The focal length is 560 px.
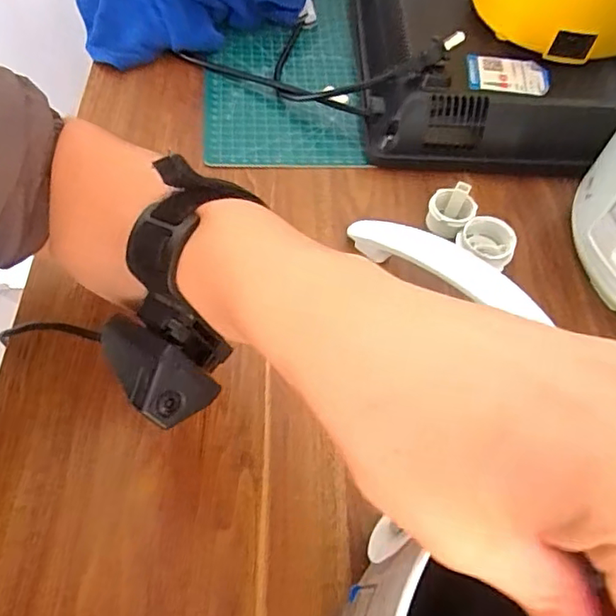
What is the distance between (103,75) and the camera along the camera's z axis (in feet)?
1.732

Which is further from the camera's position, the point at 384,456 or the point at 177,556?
the point at 177,556

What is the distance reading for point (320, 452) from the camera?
34.1 cm

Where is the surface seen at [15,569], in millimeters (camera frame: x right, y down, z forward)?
(-160, 143, 290)

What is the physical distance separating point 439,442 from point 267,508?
206mm

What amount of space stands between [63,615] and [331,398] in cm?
22.6

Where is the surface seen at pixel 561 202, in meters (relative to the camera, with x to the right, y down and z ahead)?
(0.209, -0.086, 0.484)

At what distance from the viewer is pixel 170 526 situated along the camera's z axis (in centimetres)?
31.1

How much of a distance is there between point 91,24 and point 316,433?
1.560 feet

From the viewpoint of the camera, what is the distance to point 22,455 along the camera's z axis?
12.73 inches

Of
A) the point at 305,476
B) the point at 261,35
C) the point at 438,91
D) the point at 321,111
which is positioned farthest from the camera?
the point at 261,35

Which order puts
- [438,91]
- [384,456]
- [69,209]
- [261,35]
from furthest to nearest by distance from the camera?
[261,35] → [438,91] → [69,209] → [384,456]

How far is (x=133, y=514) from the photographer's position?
0.311m

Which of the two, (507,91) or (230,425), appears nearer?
(230,425)

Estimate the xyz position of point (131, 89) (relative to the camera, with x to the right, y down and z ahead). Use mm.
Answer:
(-170, -208, 527)

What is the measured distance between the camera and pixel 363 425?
0.507ft

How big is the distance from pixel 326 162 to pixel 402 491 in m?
0.374

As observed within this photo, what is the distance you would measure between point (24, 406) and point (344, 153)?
32.2 centimetres

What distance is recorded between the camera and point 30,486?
315 millimetres

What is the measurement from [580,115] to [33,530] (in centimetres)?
49.5

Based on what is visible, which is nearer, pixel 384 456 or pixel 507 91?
pixel 384 456

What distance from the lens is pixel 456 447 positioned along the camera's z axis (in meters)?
0.141

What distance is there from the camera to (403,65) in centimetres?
45.6
